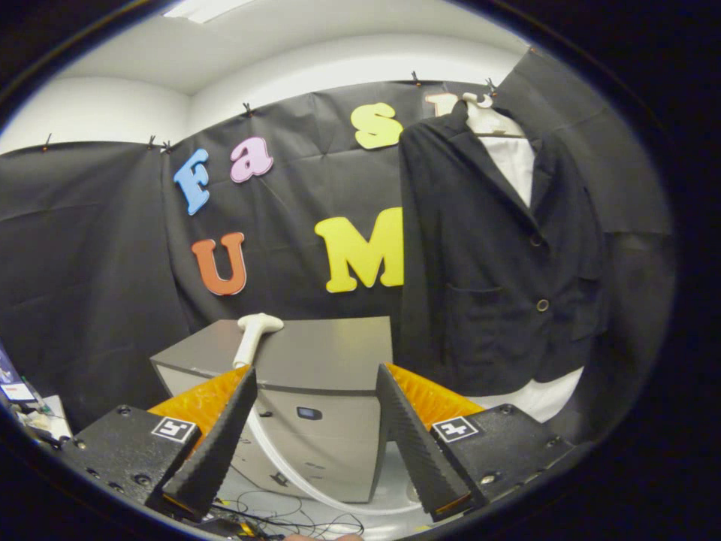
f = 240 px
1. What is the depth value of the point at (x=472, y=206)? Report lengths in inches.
14.2 inches
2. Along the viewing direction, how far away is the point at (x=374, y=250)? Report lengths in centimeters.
83.6 centimeters
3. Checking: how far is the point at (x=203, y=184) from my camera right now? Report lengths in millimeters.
846 millimeters
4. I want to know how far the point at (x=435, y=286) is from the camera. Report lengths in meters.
0.438 meters
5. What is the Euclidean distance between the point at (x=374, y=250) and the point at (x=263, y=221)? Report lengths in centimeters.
43.4 centimeters
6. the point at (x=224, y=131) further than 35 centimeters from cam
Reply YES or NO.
YES
